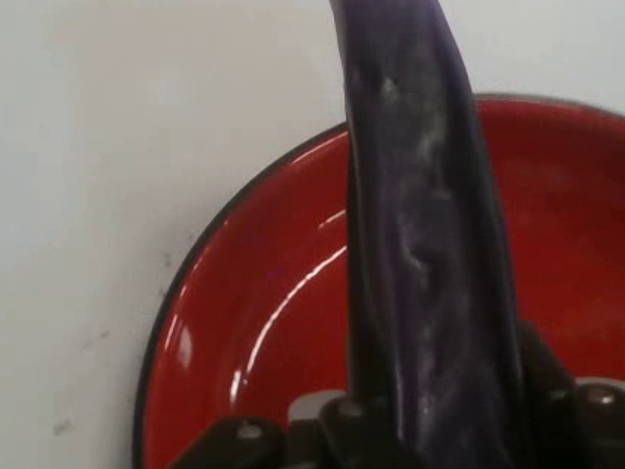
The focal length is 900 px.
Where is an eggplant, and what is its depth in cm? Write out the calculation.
Pixel: (434, 351)
Opposite edges: (348, 199), (493, 182)
Span in pixels = sqrt((493 - 348)**2 + (199 - 182)**2) = 146 px
Physical span ~ 2.7 cm
Distance = focal length * physical span / span in pixels = 900 * 2.7 / 146 = 16.6 cm
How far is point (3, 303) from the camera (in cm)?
35.0
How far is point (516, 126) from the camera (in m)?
0.345
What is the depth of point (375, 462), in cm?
11.5
